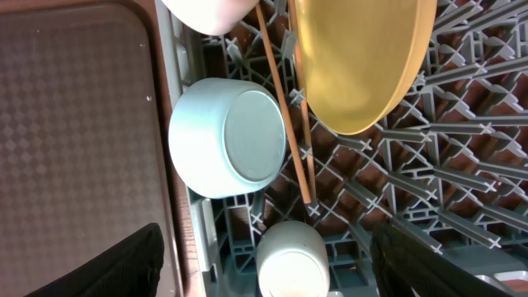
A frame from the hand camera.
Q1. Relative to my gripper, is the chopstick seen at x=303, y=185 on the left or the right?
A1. right

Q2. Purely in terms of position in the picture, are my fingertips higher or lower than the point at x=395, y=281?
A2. higher

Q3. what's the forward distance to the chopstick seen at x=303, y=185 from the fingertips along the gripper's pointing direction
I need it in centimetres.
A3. 13.3

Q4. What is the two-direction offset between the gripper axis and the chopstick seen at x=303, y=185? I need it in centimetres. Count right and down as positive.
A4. [3.7, 6.0]

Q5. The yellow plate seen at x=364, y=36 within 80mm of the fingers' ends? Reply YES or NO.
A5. NO

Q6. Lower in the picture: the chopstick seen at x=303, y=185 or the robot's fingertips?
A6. the robot's fingertips

